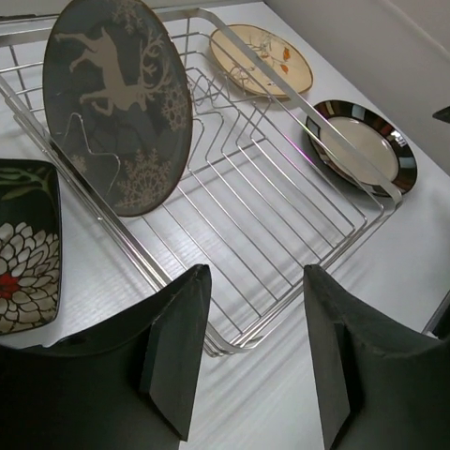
In the pointing direction, the distance still to close between the jaws and the plate at (14,216) is 16.6 cm.
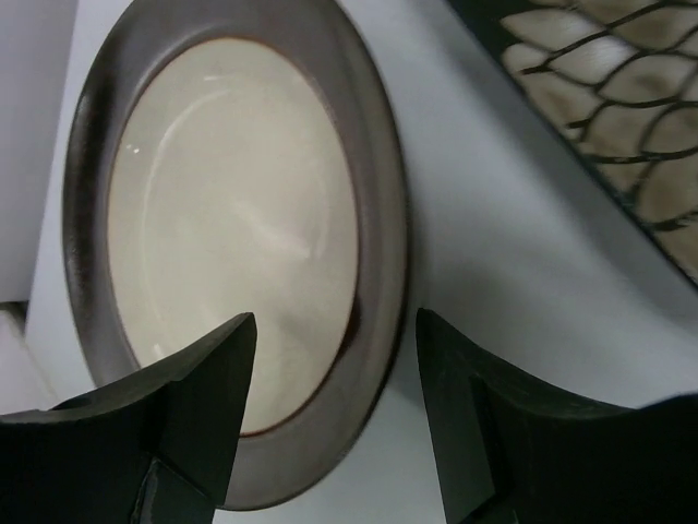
In the pointing direction, the distance still to close between the jaws and the cream-centred brown-rimmed plate at (233,186) is 6.4 cm.
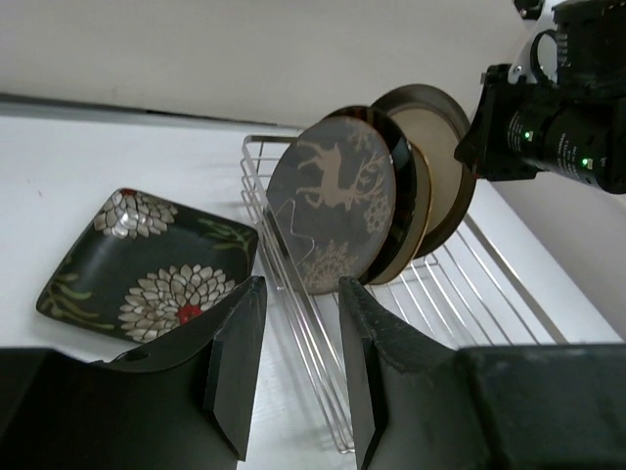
In the pointing direction, the distance still to close between the jaws and the plate at (153,261) is 18.2 cm.
